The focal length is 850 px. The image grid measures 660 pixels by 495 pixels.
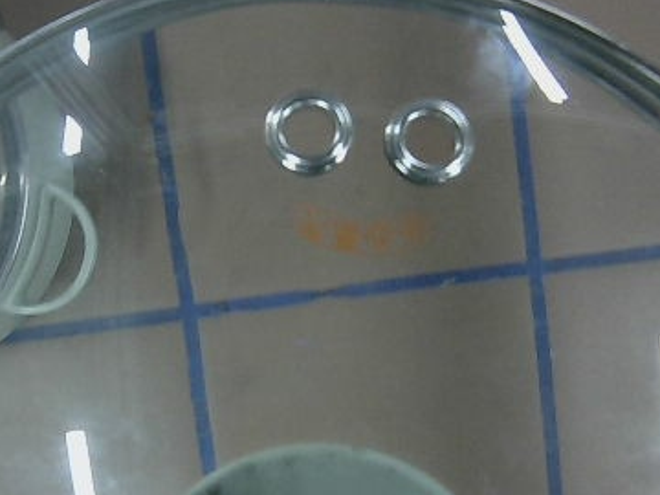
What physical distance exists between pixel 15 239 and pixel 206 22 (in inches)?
9.05

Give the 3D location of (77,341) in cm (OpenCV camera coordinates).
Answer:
(-13.7, 5.1, 45.3)

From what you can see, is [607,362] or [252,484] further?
[607,362]

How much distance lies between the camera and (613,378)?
574mm

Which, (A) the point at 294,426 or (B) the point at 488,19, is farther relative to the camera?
(A) the point at 294,426

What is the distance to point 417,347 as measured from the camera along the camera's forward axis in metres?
0.56

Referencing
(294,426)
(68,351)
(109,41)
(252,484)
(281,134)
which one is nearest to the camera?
(252,484)

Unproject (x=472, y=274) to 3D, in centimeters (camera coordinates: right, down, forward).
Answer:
(9.2, 1.8, 56.7)

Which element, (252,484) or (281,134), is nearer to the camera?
(252,484)

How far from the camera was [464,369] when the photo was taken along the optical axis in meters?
0.57

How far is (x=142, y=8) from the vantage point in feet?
0.56

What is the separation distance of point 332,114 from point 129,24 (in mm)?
59

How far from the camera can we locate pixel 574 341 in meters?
0.57

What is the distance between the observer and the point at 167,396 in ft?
1.72

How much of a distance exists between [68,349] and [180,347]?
0.423ft

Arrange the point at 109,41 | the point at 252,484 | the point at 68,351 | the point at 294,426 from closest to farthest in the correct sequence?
the point at 252,484, the point at 109,41, the point at 68,351, the point at 294,426

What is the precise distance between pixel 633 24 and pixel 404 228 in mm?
204

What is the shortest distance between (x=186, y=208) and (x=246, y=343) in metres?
0.09

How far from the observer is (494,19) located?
18.1cm

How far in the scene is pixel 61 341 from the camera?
42.1 cm

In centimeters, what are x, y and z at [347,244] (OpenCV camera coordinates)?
(1.1, -0.2, 54.6)

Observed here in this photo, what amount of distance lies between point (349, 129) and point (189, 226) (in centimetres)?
30.5

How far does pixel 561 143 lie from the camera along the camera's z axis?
0.56 meters
